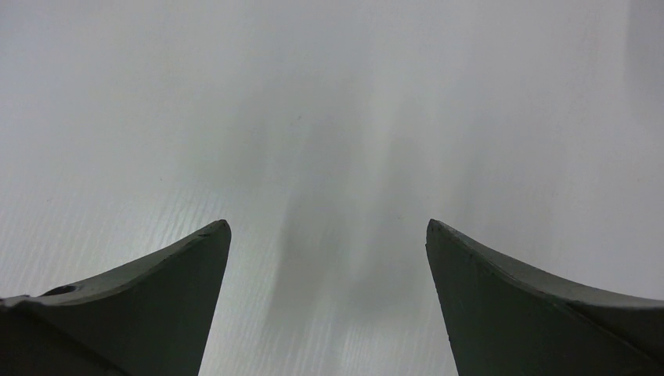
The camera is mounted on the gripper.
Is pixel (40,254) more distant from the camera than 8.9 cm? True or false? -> true
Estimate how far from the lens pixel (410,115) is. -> Roughly 22.7 cm from the viewpoint.
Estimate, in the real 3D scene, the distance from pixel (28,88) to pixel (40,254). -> Around 10.6 cm, point to point.
